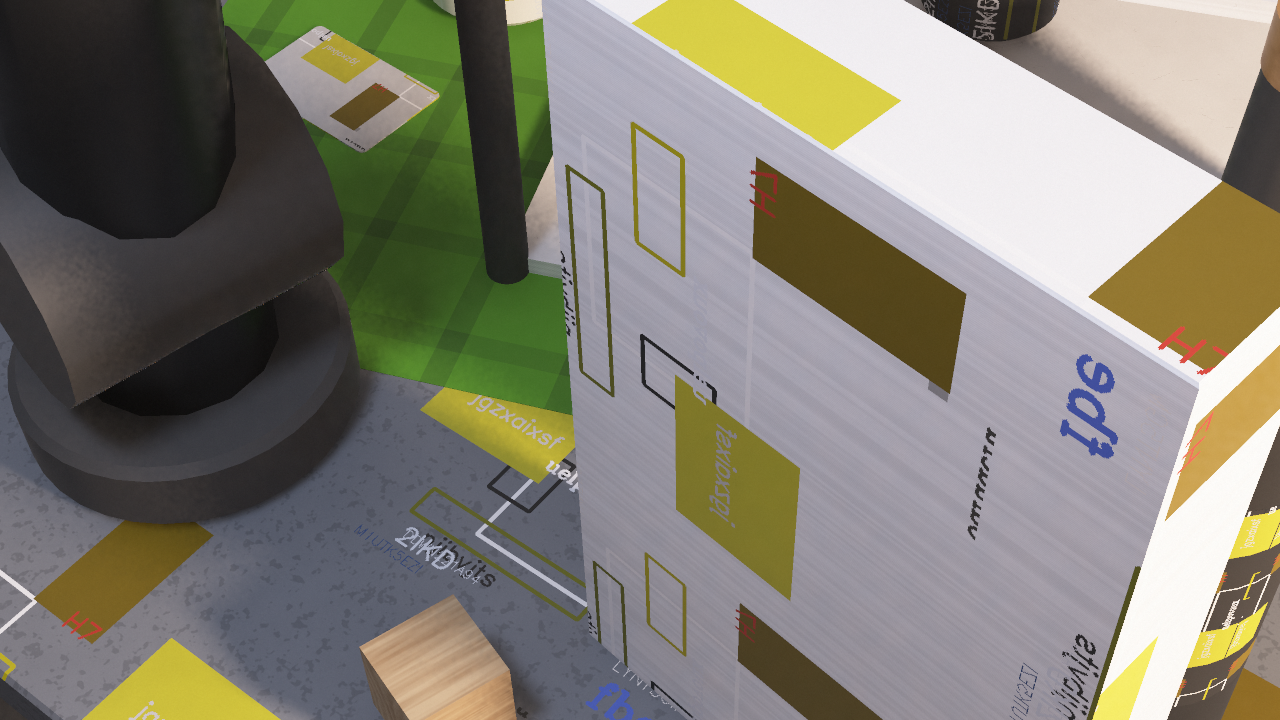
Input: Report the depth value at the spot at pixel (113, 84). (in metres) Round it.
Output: 0.57 meters
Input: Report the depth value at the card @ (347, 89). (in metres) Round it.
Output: 0.89 meters
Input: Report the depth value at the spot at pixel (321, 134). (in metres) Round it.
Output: 0.87 meters
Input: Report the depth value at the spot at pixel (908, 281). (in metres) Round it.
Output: 0.42 meters
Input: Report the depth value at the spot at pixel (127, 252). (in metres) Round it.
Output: 0.64 meters
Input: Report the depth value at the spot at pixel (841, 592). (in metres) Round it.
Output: 0.52 meters
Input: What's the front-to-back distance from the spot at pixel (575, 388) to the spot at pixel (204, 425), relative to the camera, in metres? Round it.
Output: 0.14 meters
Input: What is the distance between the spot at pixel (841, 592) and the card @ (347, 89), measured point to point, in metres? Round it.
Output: 0.47 meters
